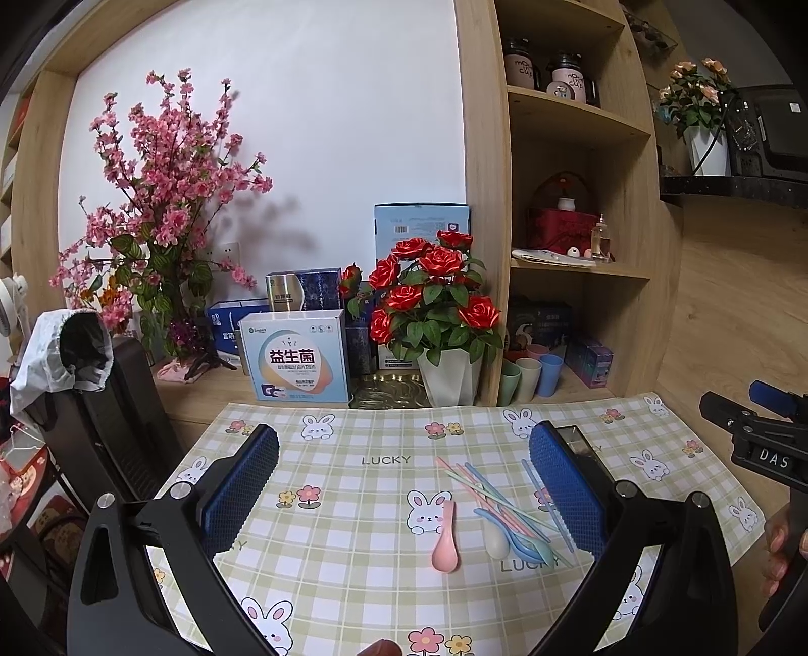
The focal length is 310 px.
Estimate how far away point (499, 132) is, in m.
0.502
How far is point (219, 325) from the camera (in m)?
0.929
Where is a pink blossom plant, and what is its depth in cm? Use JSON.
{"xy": [166, 254], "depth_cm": 73.9}
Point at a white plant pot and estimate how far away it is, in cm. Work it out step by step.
Location: (450, 383)
Edges: (423, 380), (479, 375)
Size in the image = √((479 − 423)² + (380 − 375)²) = 56 px
Actual size ≈ 13.1 cm
Depth = focal length × actual size ÷ size in the image = 310 × 13.1 ÷ 56 = 72.5 cm
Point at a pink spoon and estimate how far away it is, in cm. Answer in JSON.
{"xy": [444, 554], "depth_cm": 35.5}
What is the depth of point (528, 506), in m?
0.424
